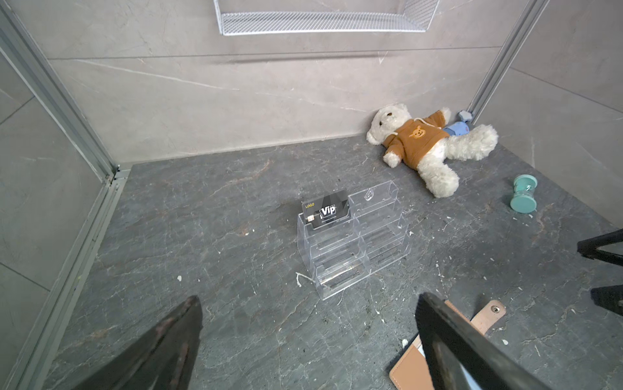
What horizontal-and-vertical displacement aligns the gripper with the card holder located at (409, 370)?
(A) left 5.4 inches and up 10.3 inches
(B) right 5.4 inches and up 10.3 inches
(C) left 5.4 inches and down 10.3 inches
(D) right 5.4 inches and down 10.3 inches
D
Forward gap along the tool axis between gripper tips and the card holder located at (409, 370)?
(A) 3.9 inches
(B) 8.0 inches
A
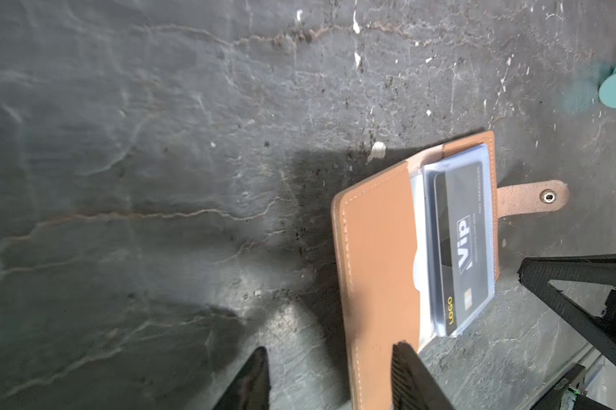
What horizontal-and-vertical displacement aligns the gripper with the card holder located at (376, 249)?
(A) right 0.7 inches and up 0.9 inches
(B) right 0.7 inches and down 0.9 inches
A
Forward gap along the tool axis between gripper tips and the card holder located at (376, 249)?
(A) 1.2 inches
(B) 0.8 inches
A
